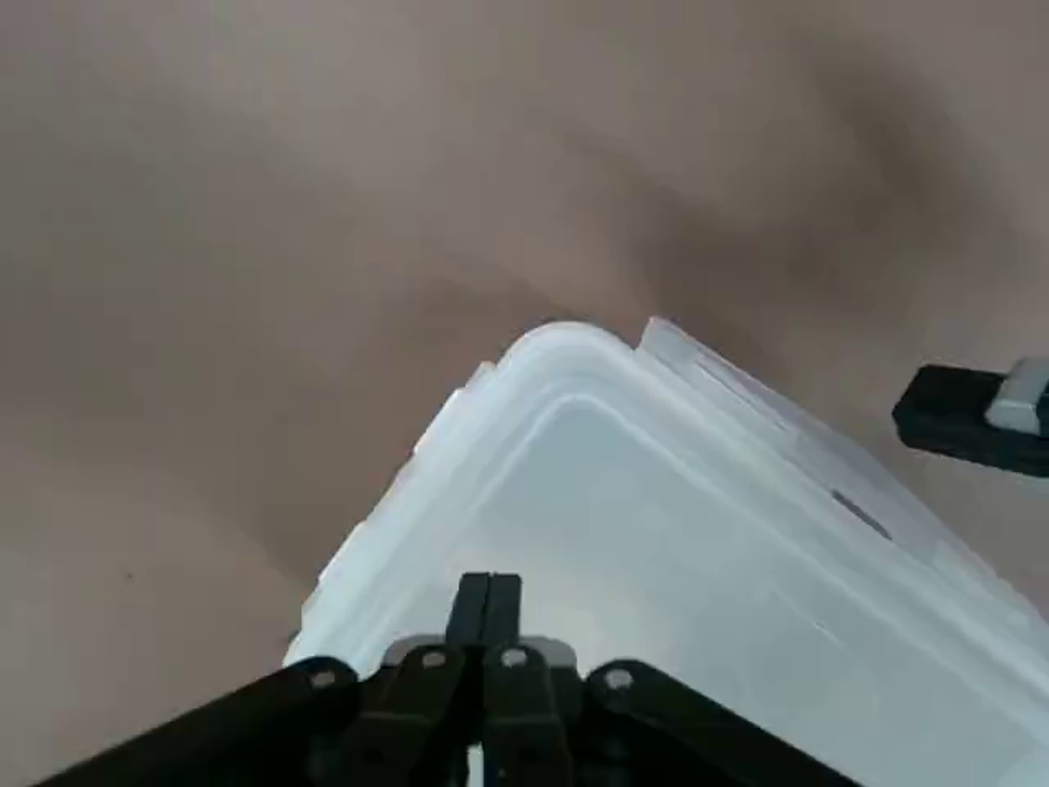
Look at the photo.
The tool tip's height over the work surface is 14 centimetres.
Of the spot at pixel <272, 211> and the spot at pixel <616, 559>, the spot at pixel <272, 211> is lower.
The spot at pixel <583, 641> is 5 centimetres above the work surface.
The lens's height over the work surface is 28 centimetres.
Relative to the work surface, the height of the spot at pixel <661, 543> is 5 centimetres.
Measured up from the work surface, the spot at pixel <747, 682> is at 5 centimetres.
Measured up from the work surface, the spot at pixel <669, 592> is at 5 centimetres.
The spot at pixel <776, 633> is 5 centimetres above the work surface.
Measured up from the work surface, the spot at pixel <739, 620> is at 5 centimetres.
